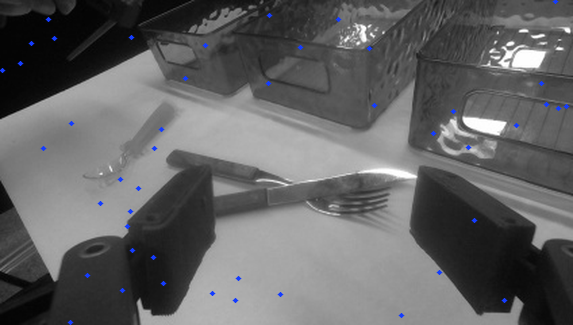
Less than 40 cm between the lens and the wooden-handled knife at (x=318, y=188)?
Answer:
Yes.
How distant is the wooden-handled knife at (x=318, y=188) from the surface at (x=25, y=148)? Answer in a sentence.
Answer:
The 3D distance between the surface at (x=25, y=148) and the wooden-handled knife at (x=318, y=188) comes to 37.1 cm.
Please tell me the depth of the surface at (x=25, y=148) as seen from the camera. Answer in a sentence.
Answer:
Relative to the camera, the surface at (x=25, y=148) sits at a depth of 35.6 cm.
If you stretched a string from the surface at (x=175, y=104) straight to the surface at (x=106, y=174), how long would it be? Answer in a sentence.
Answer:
The vector from the surface at (x=175, y=104) to the surface at (x=106, y=174) has a length of 12.2 cm.
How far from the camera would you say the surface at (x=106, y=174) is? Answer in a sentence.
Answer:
From the look of it, the surface at (x=106, y=174) is 28.9 cm from the camera.
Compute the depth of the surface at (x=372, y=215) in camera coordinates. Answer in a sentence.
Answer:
The surface at (x=372, y=215) appears at a camera distance of 20.1 cm.
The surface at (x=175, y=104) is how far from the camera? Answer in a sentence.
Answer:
The camera sees the surface at (x=175, y=104) at a depth of 36.9 cm.
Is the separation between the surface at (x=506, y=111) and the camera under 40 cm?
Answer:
Yes.
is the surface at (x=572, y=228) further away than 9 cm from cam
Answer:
Yes.
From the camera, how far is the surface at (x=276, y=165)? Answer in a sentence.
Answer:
The distance from the camera to the surface at (x=276, y=165) comes out to 25.4 cm.
